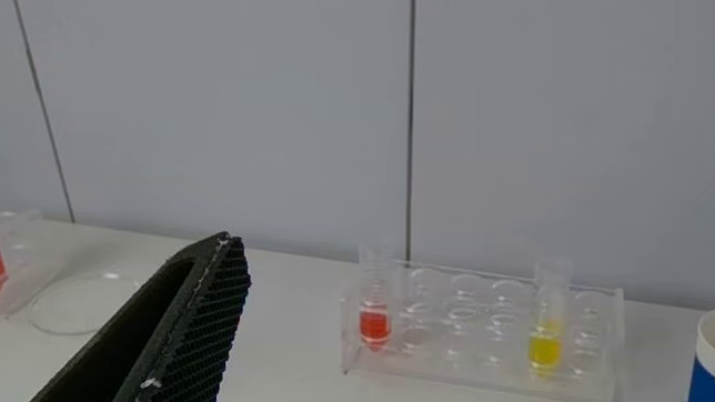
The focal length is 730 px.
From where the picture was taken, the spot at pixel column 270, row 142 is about 77.0 centimeters away.
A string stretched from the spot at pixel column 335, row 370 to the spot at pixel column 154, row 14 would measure 38.1 centimeters.
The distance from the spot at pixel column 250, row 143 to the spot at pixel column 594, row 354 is 40.6 centimeters.
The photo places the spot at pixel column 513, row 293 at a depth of 71.9 centimeters.
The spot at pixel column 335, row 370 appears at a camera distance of 62.7 centimeters.
